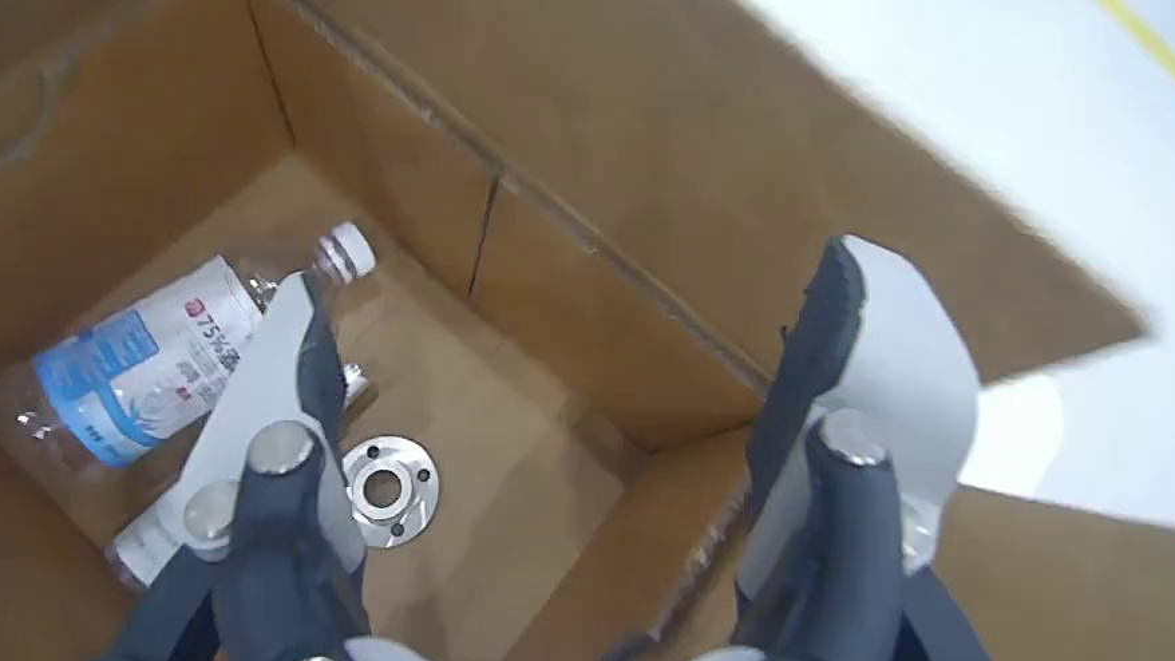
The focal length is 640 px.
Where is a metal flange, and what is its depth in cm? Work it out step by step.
Pixel: (390, 490)
Endpoints: (380, 436), (410, 540)
Size in pixels = √((410 - 380)² + (540 - 436)²) = 108 px
Actual size ≈ 5.7 cm
Depth = focal length · actual size / size in pixels = 640 · 5.7 / 108 = 33.8 cm
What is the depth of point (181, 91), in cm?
28.7
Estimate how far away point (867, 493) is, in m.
0.07
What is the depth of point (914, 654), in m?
0.08
